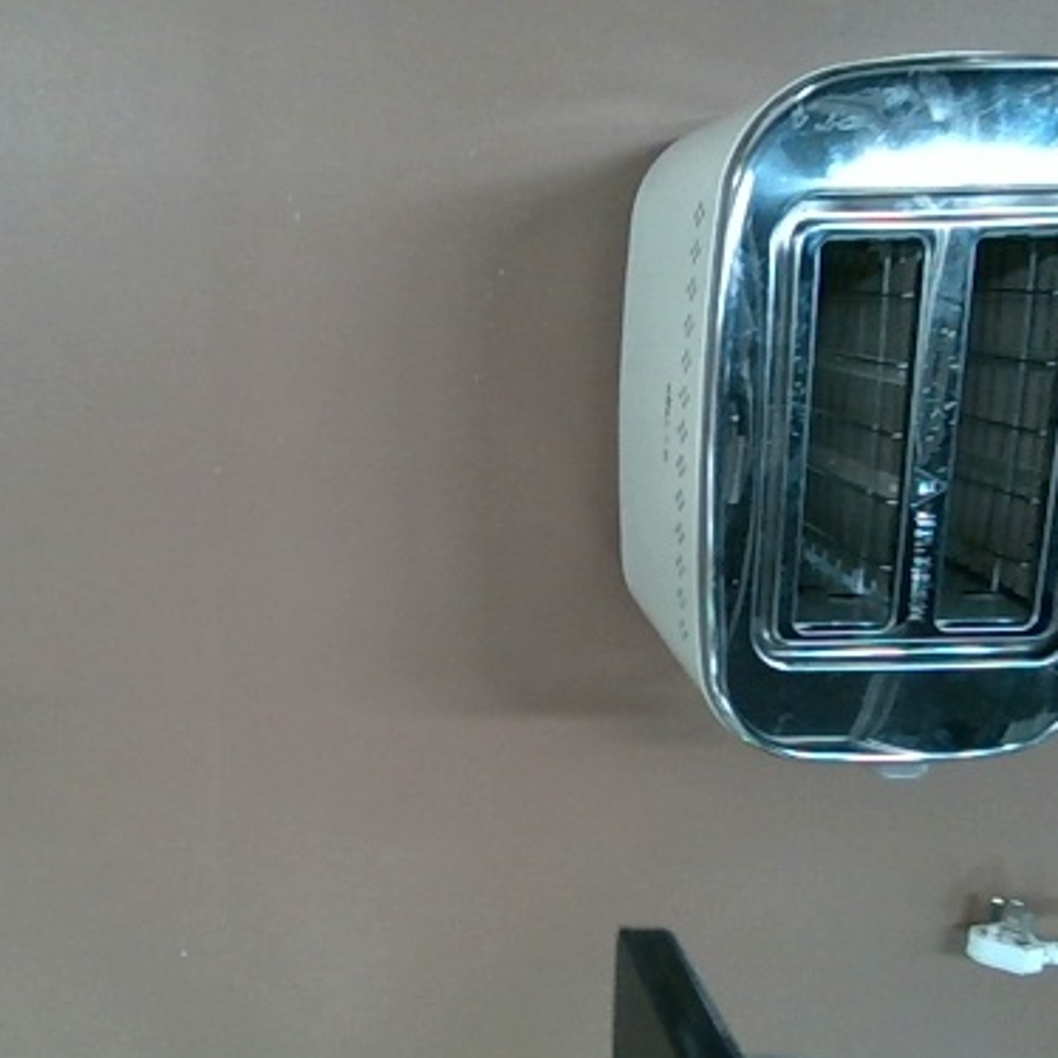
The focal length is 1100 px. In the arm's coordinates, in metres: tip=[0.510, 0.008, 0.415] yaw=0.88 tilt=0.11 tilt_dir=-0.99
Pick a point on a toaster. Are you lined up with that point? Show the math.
Toaster: pixel (898, 267)
Where the gripper would land: (372, 491)
Gap right in the picture ≈ 0.191 m
Gap up in the picture ≈ 0.106 m
Picture right, in the arm's axes = (cos(yaw), sin(yaw)) = (cos(0.88), sin(0.88)) = (0.637, 0.771)
Picture up, in the arm's axes = (-sin(yaw), cos(yaw)) = (-0.771, 0.637)
Move = gap right × picture right + gap up × picture up = 0.191 × (0.637, 0.771) + 0.106 × (-0.771, 0.637) = (0.040, 0.215) m
Target = tip + move = (0.510, 0.008) + (0.040, 0.215) = (0.550, 0.223) m
Distance to move = √(0.040² + 0.215²) = 0.219 m
Lined up (within 0.02 m)? 0.219 ≥ 0.02, so no
